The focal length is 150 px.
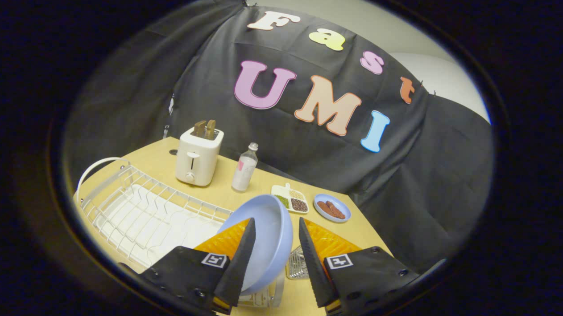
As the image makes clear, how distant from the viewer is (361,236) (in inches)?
17.81

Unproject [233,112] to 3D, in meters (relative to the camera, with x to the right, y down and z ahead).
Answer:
(-0.262, -0.288, 0.736)

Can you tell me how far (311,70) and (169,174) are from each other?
0.891 m

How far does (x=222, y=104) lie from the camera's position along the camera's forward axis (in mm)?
706

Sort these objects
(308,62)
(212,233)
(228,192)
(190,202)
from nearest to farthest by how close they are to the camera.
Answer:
(212,233), (190,202), (228,192), (308,62)

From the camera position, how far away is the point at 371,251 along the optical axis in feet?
0.190

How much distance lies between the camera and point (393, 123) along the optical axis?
0.781m

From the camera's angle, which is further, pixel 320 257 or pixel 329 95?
pixel 329 95

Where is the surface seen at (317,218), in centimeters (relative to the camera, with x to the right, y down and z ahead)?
(13.6, 26.5, 50.0)

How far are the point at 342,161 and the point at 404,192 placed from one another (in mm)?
587

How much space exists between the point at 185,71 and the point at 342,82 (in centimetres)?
93.5

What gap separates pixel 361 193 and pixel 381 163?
0.286 meters

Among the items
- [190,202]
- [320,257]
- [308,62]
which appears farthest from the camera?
[308,62]

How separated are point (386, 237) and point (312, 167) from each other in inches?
34.02

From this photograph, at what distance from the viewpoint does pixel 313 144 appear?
2.672 ft

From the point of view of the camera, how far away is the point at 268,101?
730mm

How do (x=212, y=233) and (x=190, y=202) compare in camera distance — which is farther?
(x=190, y=202)

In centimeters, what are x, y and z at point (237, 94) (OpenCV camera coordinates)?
(-23.9, -40.1, 70.1)

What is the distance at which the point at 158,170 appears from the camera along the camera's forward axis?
39.7cm

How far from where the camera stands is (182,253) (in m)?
0.054

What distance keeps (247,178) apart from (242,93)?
54.2cm

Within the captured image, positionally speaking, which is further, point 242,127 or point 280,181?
point 242,127

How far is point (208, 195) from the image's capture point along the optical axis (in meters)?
0.411
